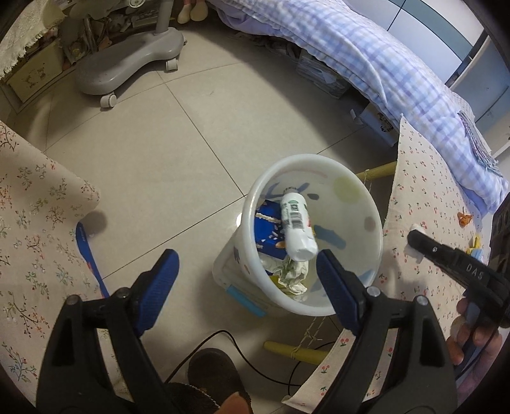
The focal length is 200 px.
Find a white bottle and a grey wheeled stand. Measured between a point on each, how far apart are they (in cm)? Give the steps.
White bottle: at (302, 247), depth ≈ 22.4 cm
Grey wheeled stand: at (103, 71), depth ≈ 50.4 cm
Difference in the image plane ≈ 87.9 cm
Depth difference = 50.4 - 22.4 = 28.0 cm
Straight-line distance = √(difference in the image plane² + depth difference²) = √(87.9² + 28.0²) = 92.3 cm
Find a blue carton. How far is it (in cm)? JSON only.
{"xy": [270, 239], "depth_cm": 24.6}
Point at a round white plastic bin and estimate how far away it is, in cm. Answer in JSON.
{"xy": [342, 210], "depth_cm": 27.0}
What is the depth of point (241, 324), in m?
0.412
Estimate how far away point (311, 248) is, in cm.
22.4
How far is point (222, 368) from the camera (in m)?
0.291
